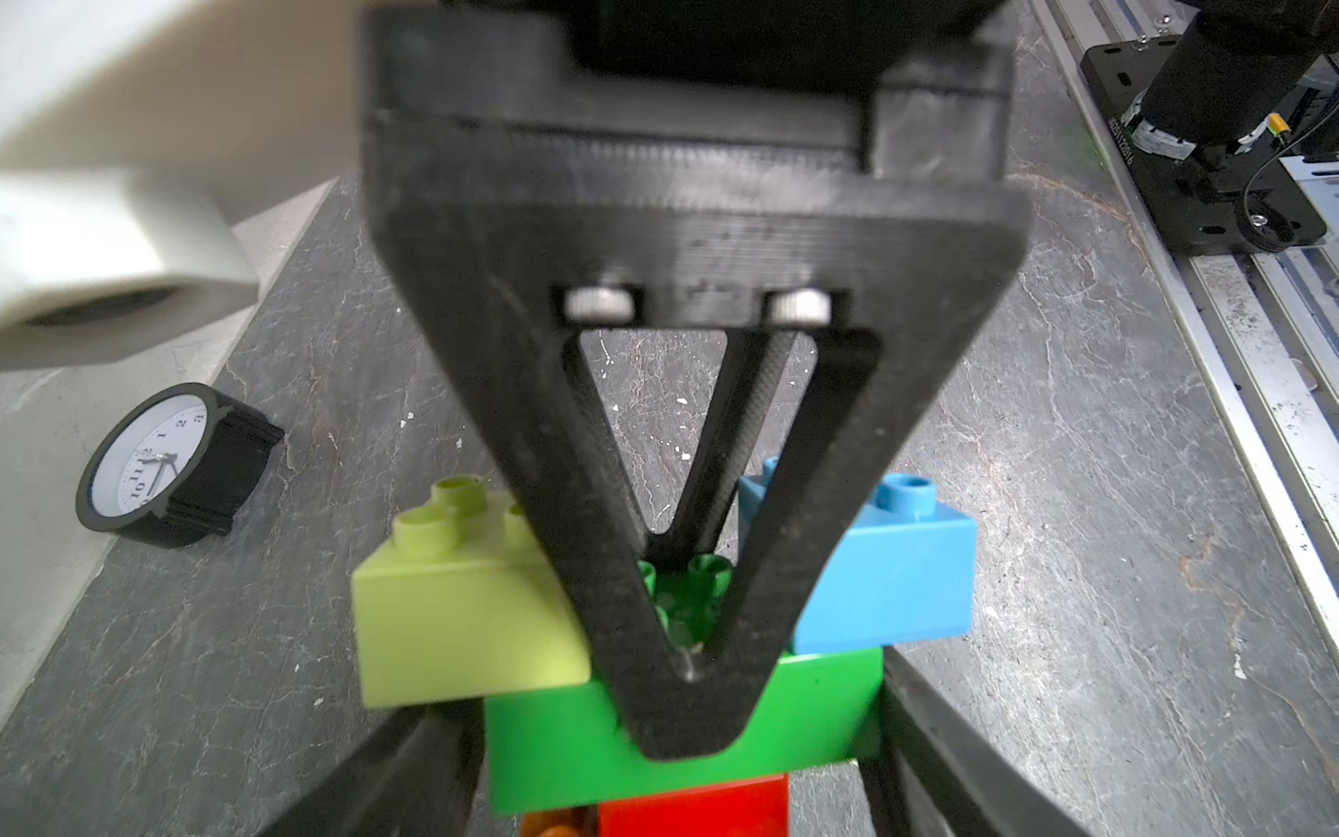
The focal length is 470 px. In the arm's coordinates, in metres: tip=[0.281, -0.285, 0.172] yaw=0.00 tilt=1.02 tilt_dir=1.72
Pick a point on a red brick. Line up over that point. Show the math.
Red brick: pixel (695, 807)
Where the gripper would land: (668, 665)
Gap right in the image ≈ 0.007 m
Gap up in the image ≈ -0.020 m
Image right, in the arm's axes = (cos(yaw), sin(yaw)) = (cos(0.00), sin(0.00)) = (1.000, 0.000)
Image up, in the arm's axes = (-sin(yaw), cos(yaw)) = (0.000, 1.000)
Move = gap right × image right + gap up × image up = 0.007 × (1.000, 0.000) + (-0.020) × (0.000, 1.000) = (0.007, -0.020) m
Goal = tip + move = (0.281, -0.285) + (0.007, -0.020) = (0.288, -0.305) m
Length of the move = √(0.007² + (-0.020)²) = 0.021 m
Lined up already (within 0.02 m)? 0.021 ≥ 0.02, so no
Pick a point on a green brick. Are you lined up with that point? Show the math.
Green brick: pixel (817, 702)
Where the gripper would land: (668, 665)
Gap right in the image ≈ 0.028 m
Gap up in the image ≈ -0.006 m
Image right, in the arm's axes = (cos(yaw), sin(yaw)) = (cos(0.00), sin(0.00)) = (1.000, 0.000)
Image up, in the arm's axes = (-sin(yaw), cos(yaw)) = (0.000, 1.000)
Move = gap right × image right + gap up × image up = 0.028 × (1.000, 0.000) + (-0.006) × (0.000, 1.000) = (0.028, -0.006) m
Goal = tip + move = (0.281, -0.285) + (0.028, -0.006) = (0.309, -0.291) m
Length of the move = √(0.028² + (-0.006)²) = 0.029 m
Lined up (within 0.02 m)? 0.029 ≥ 0.02, so no
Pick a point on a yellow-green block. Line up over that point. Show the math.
Yellow-green block: pixel (465, 608)
Where the gripper would land: (668, 665)
Gap right in the image ≈ -0.019 m
Gap up in the image ≈ 0.005 m
Image right, in the arm's axes = (cos(yaw), sin(yaw)) = (cos(0.00), sin(0.00)) = (1.000, 0.000)
Image up, in the arm's axes = (-sin(yaw), cos(yaw)) = (0.000, 1.000)
Move = gap right × image right + gap up × image up = -0.019 × (1.000, 0.000) + 0.005 × (0.000, 1.000) = (-0.019, 0.005) m
Goal = tip + move = (0.281, -0.285) + (-0.019, 0.005) = (0.262, -0.280) m
Length of the move = √((-0.019)² + 0.005²) = 0.01965 m
Lined up already (within 0.02 m)? 0.01965 < 0.02, so yes
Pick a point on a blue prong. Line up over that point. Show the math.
Blue prong: pixel (883, 573)
Where the gripper would land: (668, 665)
Gap right in the image ≈ 0.040 m
Gap up in the image ≈ 0.010 m
Image right, in the arm's axes = (cos(yaw), sin(yaw)) = (cos(0.00), sin(0.00)) = (1.000, 0.000)
Image up, in the arm's axes = (-sin(yaw), cos(yaw)) = (0.000, 1.000)
Move = gap right × image right + gap up × image up = 0.040 × (1.000, 0.000) + 0.010 × (0.000, 1.000) = (0.040, 0.010) m
Goal = tip + move = (0.281, -0.285) + (0.040, 0.010) = (0.321, -0.275) m
Length of the move = √(0.040² + 0.010²) = 0.041 m
Lined up already (within 0.02 m)? 0.041 ≥ 0.02, so no
